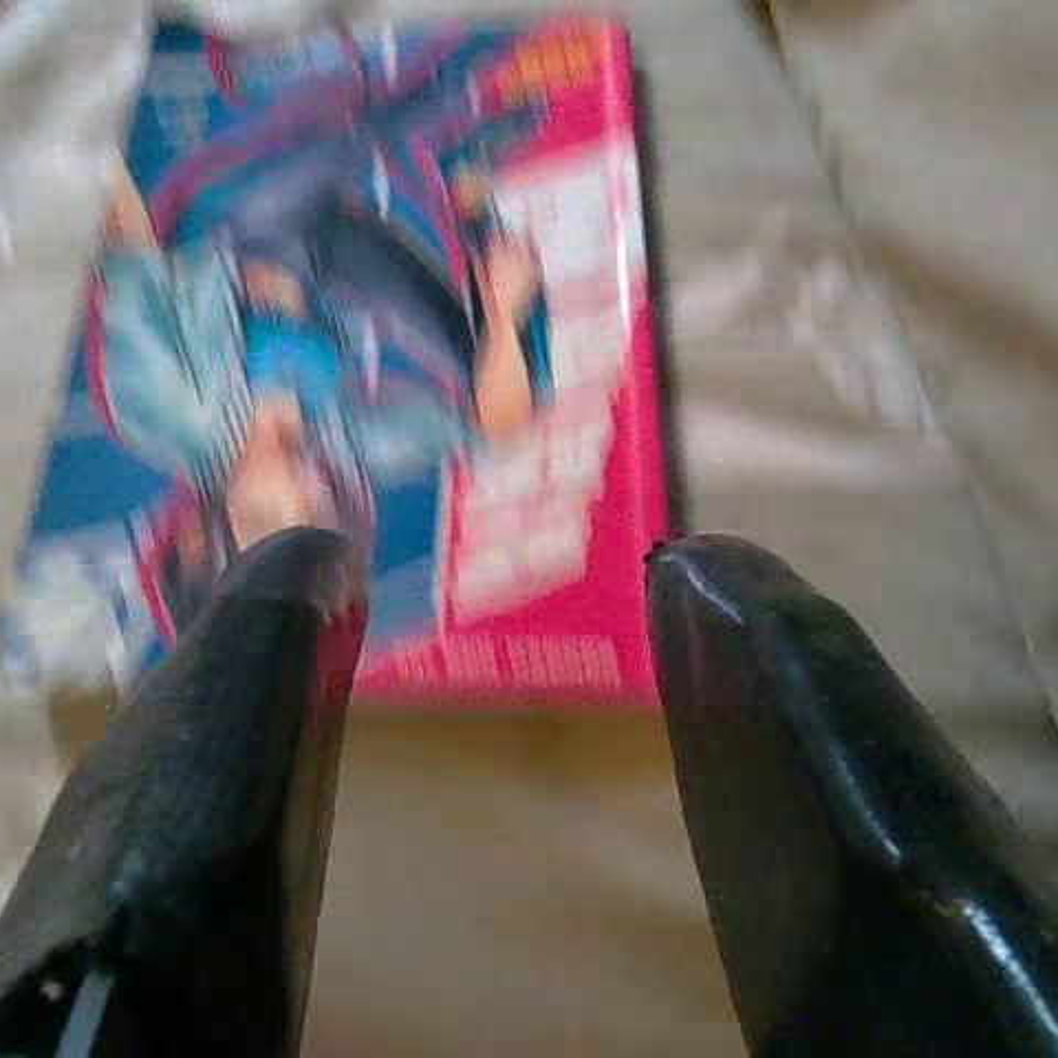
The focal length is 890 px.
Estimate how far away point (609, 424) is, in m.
0.198
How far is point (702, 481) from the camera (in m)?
0.200
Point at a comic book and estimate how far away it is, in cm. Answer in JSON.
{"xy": [366, 325], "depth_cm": 21.8}
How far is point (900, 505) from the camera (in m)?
0.189
